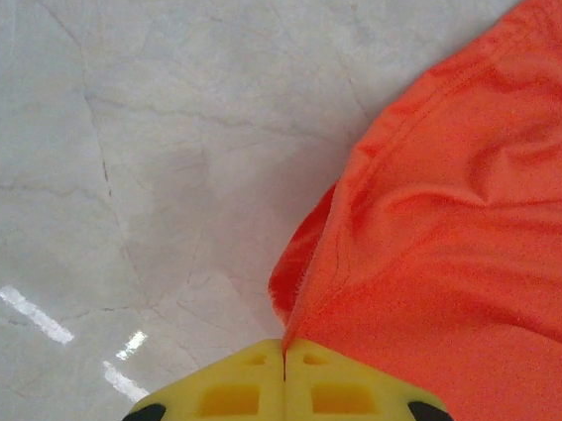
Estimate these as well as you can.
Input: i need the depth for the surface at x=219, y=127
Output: about 20.1 centimeters
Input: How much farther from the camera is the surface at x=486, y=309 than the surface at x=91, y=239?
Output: about 3.5 centimeters
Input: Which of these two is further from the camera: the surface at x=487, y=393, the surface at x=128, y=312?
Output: the surface at x=487, y=393
